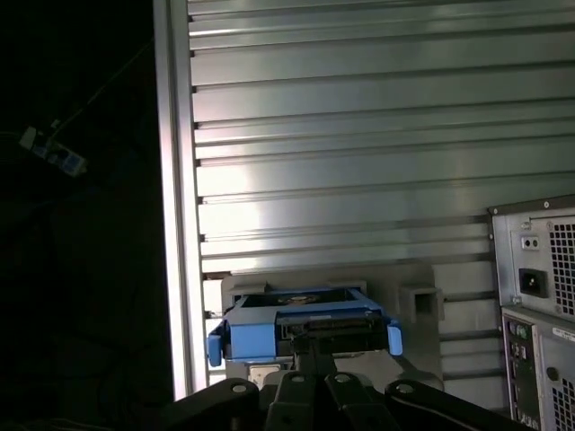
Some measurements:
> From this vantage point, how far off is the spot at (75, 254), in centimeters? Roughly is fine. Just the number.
119
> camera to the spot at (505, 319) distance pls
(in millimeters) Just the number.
345
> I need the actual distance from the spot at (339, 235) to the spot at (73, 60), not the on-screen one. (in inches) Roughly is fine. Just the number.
51
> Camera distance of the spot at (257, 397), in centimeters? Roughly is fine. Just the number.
11
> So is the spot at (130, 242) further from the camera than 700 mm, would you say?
yep
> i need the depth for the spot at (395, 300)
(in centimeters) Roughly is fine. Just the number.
36
